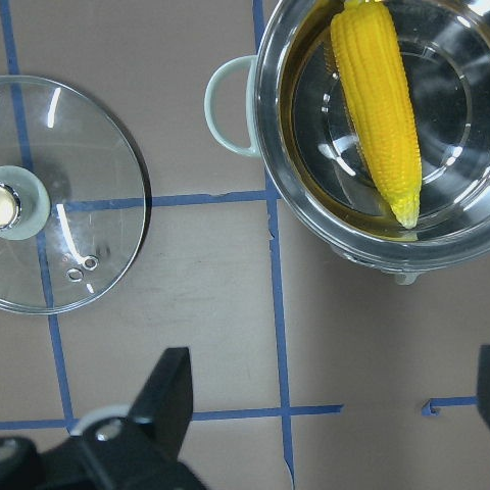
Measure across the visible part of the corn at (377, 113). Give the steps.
True size ≈ 4.6 cm
Edge pixels: (352, 120), (411, 106)
Size in pixels = √((411 − 352)² + (120 − 106)²) = 61 px
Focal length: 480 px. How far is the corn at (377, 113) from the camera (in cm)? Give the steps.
Depth = focal length × true size ÷ size in pixels = 480 × 4.6 ÷ 61 = 36.2 cm
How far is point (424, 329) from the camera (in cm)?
50.2
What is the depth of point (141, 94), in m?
0.458
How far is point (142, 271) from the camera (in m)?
0.490
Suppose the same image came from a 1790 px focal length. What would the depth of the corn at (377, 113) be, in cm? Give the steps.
Depth = focal length × true size ÷ size in pixels = 1790 × 4.6 ÷ 61 = 135.0 cm
